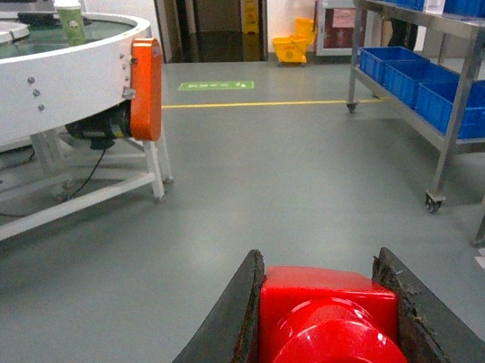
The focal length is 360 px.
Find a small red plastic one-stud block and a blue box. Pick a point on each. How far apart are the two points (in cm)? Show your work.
Small red plastic one-stud block: at (328, 322), depth ≈ 7.0 cm
Blue box: at (402, 77), depth ≈ 213.7 cm
Gap in the image plane ≈ 94.9 cm
Depth gap = 213.7 − 7.0 = 206.7 cm
Total distance = √(gap in the image plane² + depth gap²) = √(94.9² + 206.7²) = 227.4 cm
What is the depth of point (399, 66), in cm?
240.3
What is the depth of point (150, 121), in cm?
155.1
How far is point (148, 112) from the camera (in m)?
1.537
